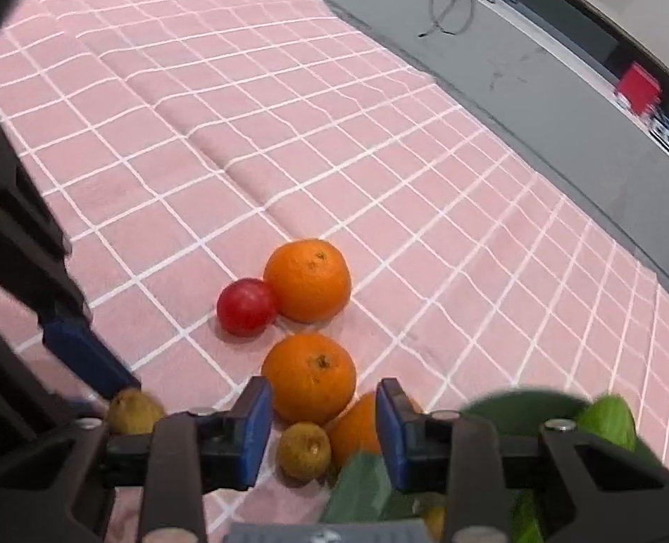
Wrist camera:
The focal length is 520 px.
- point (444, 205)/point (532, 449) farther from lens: point (444, 205)
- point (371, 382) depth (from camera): 27.7 centimeters
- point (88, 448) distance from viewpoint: 7.9 centimeters
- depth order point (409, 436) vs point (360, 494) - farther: point (360, 494)
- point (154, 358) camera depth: 23.7 centimeters
